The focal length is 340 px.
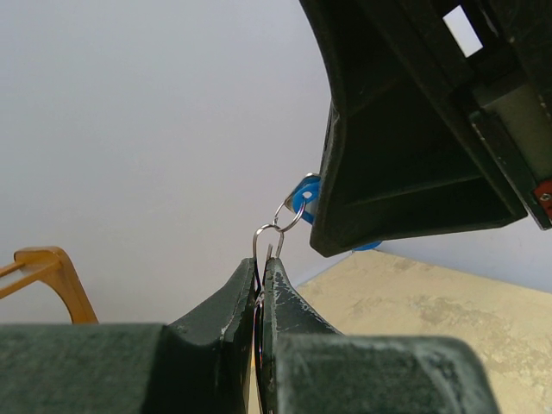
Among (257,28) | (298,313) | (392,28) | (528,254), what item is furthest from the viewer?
(257,28)

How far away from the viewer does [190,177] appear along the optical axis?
66.4cm

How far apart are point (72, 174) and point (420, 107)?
23.60 inches

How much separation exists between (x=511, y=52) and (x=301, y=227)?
0.768 metres

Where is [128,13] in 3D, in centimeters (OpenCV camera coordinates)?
(-26.1, -33.7, 56.9)

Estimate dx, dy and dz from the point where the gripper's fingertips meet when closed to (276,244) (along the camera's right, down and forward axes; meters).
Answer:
(-0.001, 0.057, 0.650)

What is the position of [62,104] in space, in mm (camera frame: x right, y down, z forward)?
(-350, -169, 533)

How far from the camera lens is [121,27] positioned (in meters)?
0.565

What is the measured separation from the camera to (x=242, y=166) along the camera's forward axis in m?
0.726

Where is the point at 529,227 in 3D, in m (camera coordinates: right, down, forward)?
(0.454, 0.031, 0.606)

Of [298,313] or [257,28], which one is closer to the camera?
[298,313]

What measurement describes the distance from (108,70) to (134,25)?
0.093 m

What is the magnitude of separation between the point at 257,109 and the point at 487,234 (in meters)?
0.544

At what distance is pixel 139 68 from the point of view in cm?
58.9

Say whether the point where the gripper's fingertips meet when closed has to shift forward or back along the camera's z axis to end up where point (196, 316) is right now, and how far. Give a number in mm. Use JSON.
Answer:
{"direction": "back", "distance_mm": 65}

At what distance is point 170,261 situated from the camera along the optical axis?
0.660 meters

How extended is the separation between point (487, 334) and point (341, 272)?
34.7 cm

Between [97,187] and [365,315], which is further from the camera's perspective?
[365,315]

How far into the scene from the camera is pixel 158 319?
0.657 m

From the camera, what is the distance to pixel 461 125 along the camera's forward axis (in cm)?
7.8

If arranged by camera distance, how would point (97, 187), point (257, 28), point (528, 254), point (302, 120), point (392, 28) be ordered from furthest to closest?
point (302, 120) → point (257, 28) → point (528, 254) → point (97, 187) → point (392, 28)

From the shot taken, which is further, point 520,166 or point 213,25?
point 213,25

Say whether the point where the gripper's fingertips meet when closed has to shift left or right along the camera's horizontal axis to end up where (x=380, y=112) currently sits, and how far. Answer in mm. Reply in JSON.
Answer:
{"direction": "right", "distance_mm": 36}

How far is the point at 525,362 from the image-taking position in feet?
1.513

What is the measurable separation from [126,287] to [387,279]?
537mm

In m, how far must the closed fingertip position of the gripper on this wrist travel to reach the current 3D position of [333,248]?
0.032

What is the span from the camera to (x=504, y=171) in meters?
0.078
